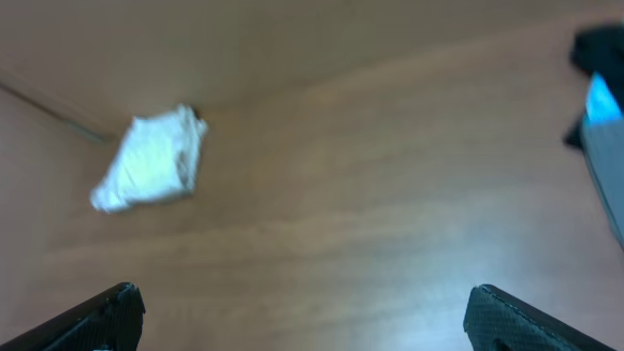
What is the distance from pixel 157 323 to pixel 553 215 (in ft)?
2.330

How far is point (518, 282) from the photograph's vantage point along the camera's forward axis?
478mm

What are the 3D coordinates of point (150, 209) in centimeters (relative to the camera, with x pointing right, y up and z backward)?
(-40.0, -8.5, -85.4)

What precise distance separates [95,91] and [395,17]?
786 millimetres

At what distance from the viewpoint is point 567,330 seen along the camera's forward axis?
6.7 centimetres

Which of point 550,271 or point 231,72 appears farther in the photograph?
point 231,72

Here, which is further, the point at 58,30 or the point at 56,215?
the point at 56,215

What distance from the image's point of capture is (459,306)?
1.610ft

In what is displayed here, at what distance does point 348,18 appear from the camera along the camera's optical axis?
2.328 feet

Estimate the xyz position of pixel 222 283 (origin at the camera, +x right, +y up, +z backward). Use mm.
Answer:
(-171, -207, -662)

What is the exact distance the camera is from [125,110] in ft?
3.201

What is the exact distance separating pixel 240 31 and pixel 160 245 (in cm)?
50.4

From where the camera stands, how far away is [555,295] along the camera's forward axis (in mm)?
455

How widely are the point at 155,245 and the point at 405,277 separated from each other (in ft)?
1.832

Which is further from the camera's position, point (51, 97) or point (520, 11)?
point (51, 97)

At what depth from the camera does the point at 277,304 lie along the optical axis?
59.7cm

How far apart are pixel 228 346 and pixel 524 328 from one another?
0.612 metres

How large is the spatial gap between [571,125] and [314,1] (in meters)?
0.500

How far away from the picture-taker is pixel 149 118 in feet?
3.302

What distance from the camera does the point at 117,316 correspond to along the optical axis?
0.269 ft

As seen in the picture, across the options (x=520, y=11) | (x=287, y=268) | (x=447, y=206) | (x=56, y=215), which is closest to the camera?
(x=447, y=206)

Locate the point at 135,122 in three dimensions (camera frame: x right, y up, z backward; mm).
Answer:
(-511, 153, -993)

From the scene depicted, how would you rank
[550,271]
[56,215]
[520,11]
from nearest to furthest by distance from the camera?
[550,271]
[520,11]
[56,215]
